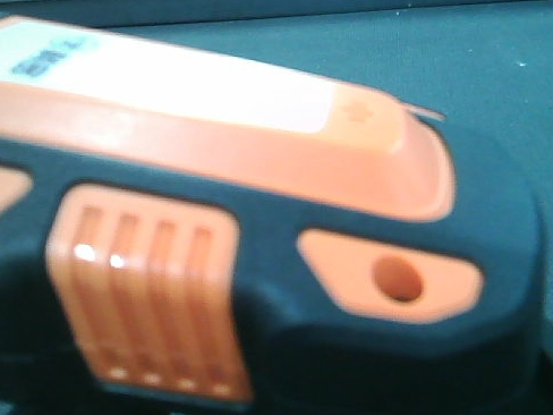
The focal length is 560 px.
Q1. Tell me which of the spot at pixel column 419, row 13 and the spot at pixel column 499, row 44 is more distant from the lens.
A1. the spot at pixel column 419, row 13

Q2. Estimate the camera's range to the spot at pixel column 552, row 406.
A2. around 7.7 cm

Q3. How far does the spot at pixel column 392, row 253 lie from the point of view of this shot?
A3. around 6.2 cm

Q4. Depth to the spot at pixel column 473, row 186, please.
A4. around 7.0 cm

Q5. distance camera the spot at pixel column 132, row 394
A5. around 7.2 cm

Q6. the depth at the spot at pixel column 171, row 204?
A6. around 6.3 cm

